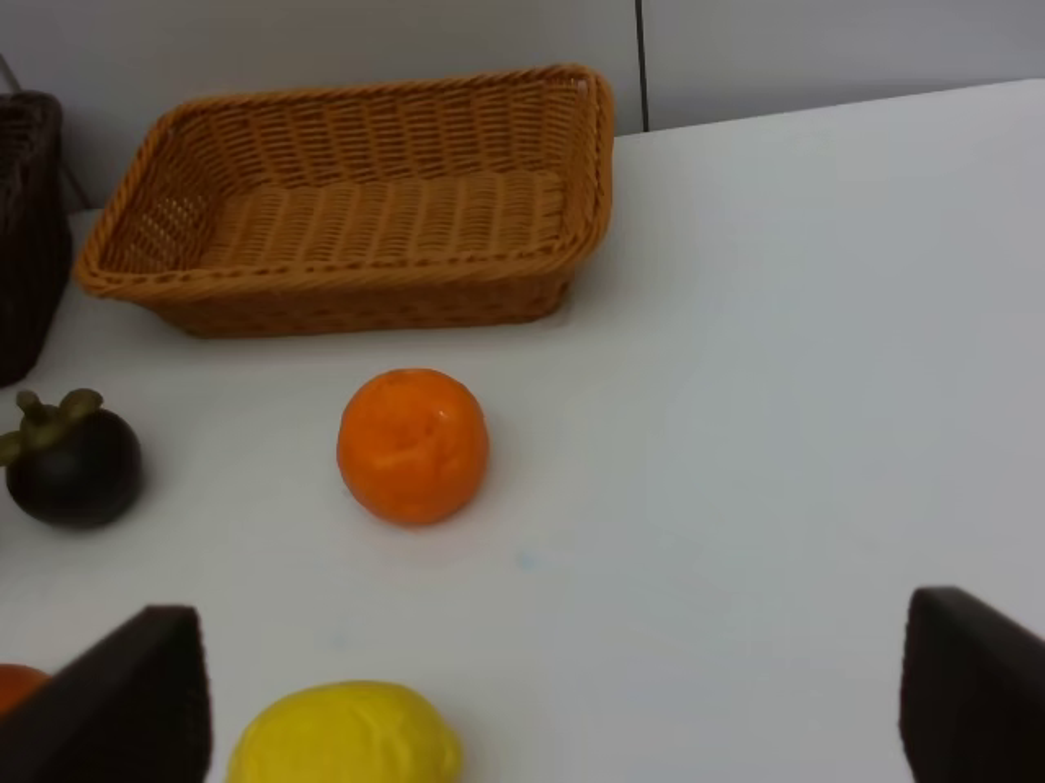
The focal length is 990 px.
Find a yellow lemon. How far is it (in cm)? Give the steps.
Pixel: (346, 733)
Edge pixels: (245, 732), (451, 732)
Size in pixels = 451 - 245 = 206 px
Real size ~ 7.3 cm
Distance = focal length * real size / size in pixels = 990 * 7.3 / 206 = 35.1 cm
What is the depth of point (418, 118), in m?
0.642
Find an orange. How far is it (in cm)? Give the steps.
Pixel: (412, 439)
Edge pixels: (412, 369), (412, 526)
Size in pixels = 526 - 369 = 157 px
Real size ~ 7.4 cm
Distance = focal length * real size / size in pixels = 990 * 7.4 / 157 = 46.7 cm
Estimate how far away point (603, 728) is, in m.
0.395
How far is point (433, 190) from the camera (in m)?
0.657
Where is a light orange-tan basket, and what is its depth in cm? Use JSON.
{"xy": [444, 203], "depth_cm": 64.6}
